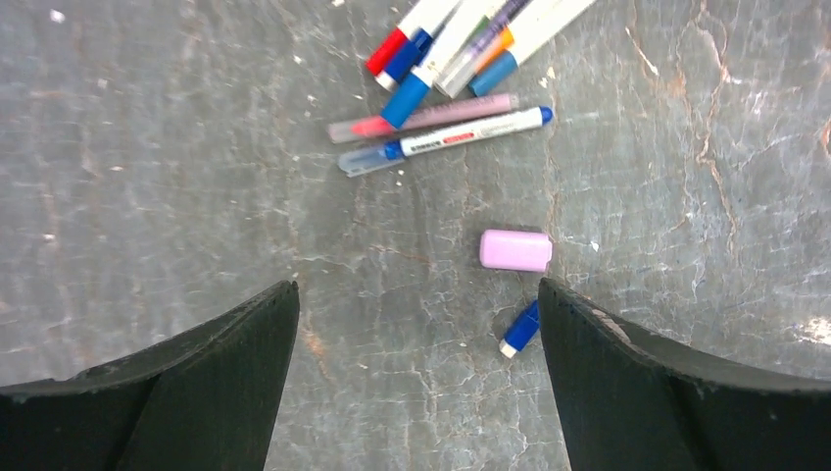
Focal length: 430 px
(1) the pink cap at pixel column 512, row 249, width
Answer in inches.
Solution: 0.9in
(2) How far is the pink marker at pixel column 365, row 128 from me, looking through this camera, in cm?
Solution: 26.7cm
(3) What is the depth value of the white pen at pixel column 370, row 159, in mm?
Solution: 272mm
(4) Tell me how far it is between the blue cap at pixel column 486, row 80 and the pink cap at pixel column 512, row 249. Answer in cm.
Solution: 10.2cm
